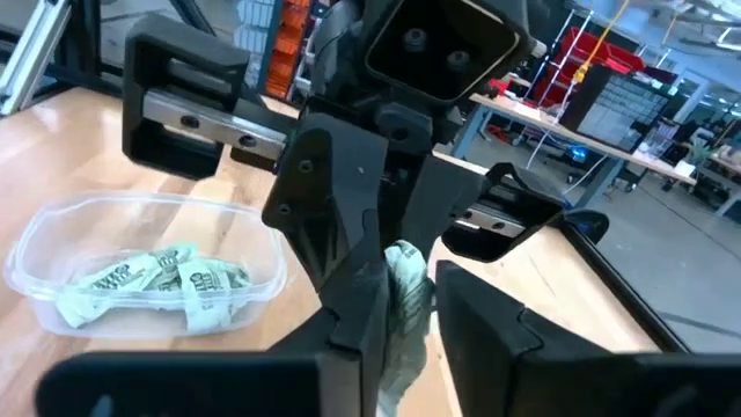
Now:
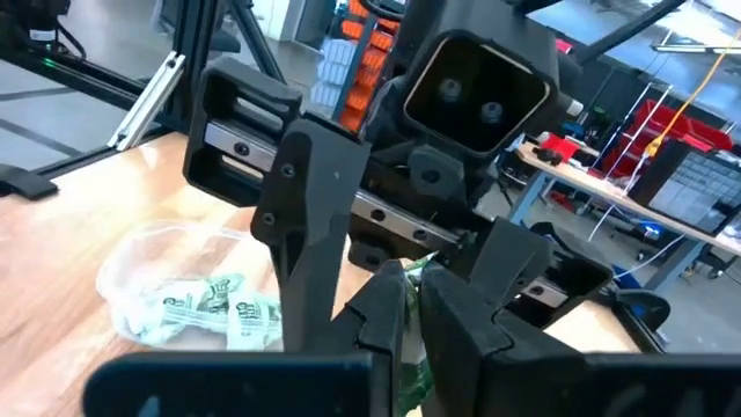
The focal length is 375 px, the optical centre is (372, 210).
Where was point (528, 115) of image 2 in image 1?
moved
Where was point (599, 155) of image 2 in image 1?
[530, 85]
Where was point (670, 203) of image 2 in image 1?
[596, 126]
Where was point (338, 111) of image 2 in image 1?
[267, 58]
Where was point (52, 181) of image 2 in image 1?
out of view
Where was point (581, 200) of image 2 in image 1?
[516, 131]
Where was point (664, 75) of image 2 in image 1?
[585, 2]
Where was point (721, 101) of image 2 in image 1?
[635, 25]
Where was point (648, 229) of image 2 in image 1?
[575, 153]
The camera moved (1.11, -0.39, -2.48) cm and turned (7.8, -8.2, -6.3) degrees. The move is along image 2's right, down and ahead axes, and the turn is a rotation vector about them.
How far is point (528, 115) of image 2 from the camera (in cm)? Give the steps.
Match in image 1: it moved, so can't triangulate
Estimated depth ≈ 14.4 cm
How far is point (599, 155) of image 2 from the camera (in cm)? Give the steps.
Match in image 1: (530, 85)
Lens distortion: small
With the camera's turn undone = (530, 85) rotated by (-7.8, 8.2, 6.3) degrees = (602, 154)
Parallax in x = 602 − 599 = 3 px, too small to triangulate
Estimated depth ≈ 440.1 cm
